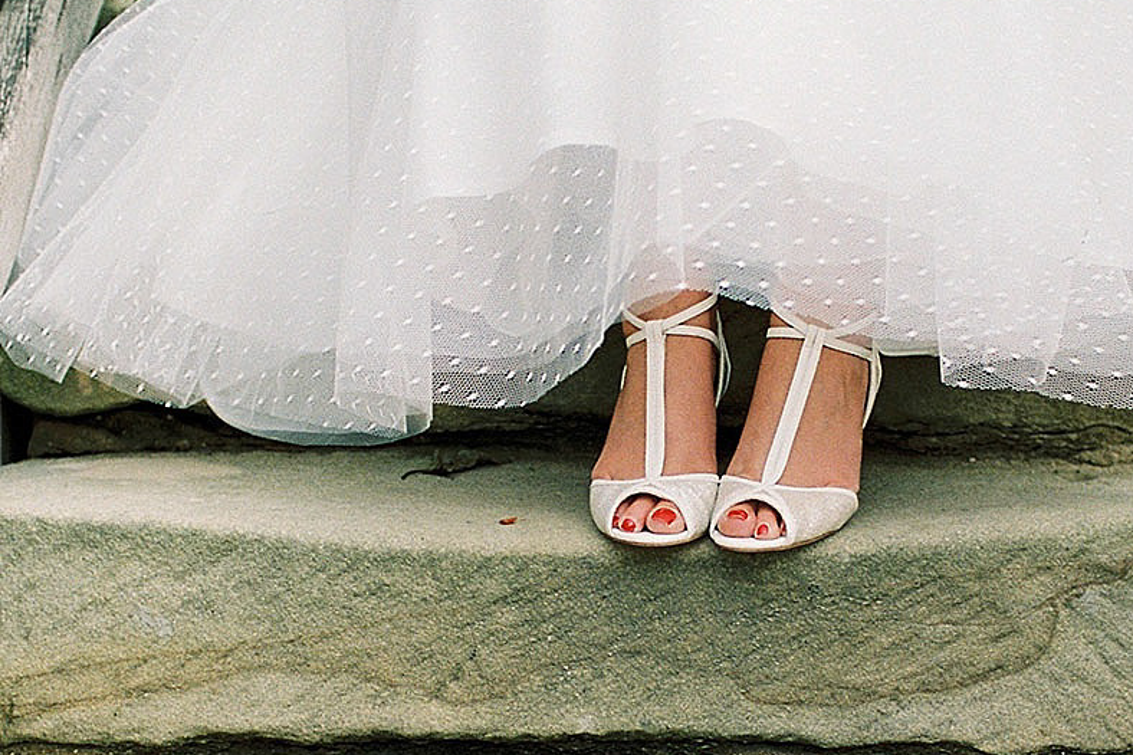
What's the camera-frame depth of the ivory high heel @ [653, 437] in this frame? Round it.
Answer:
approx. 1.7 metres
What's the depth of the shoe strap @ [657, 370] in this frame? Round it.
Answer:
approx. 1.7 metres
